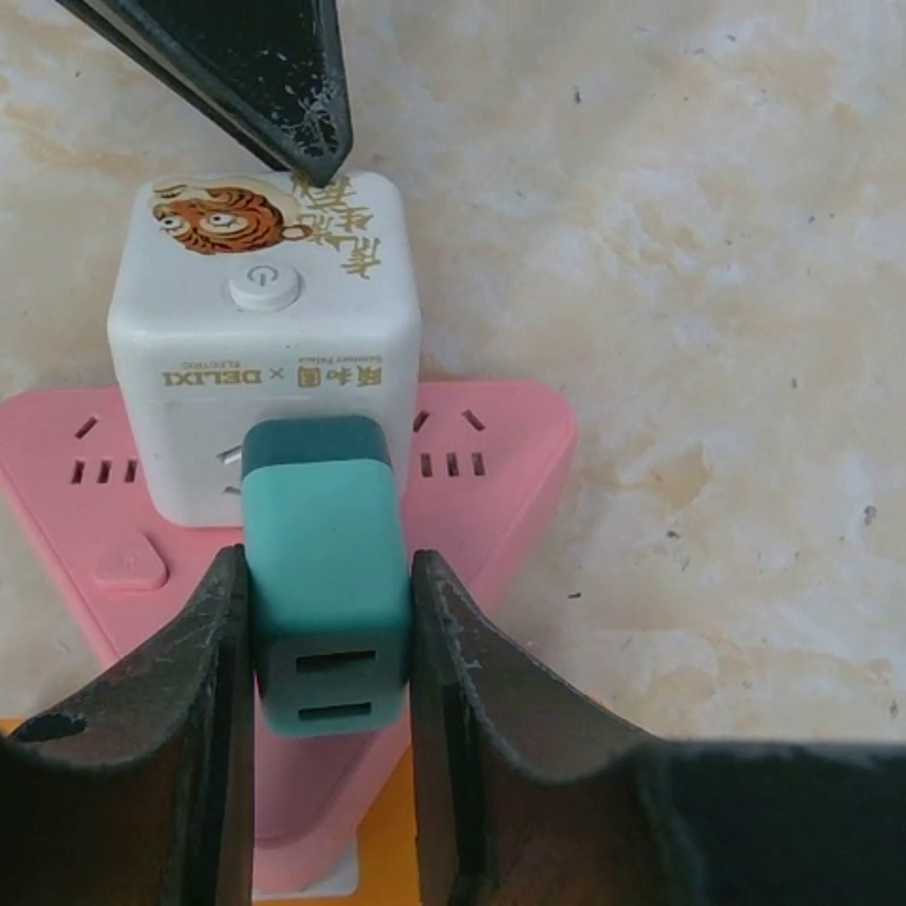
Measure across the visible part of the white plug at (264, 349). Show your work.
Physical size ≈ 5.4 cm
Edges: (113, 354), (418, 344)
Apparent size = sqrt((418 - 113)^2 + (354 - 344)^2) = 305 px
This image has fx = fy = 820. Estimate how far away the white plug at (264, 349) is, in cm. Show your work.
Depth = focal length * physical size / apparent size = 820 * 5.4 / 305 = 14.5 cm
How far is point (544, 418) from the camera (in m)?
0.209
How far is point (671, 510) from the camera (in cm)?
23.9
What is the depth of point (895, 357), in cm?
24.9
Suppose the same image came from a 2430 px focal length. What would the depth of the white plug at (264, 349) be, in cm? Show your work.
Depth = focal length * physical size / apparent size = 2430 * 5.4 / 305 = 43.0 cm
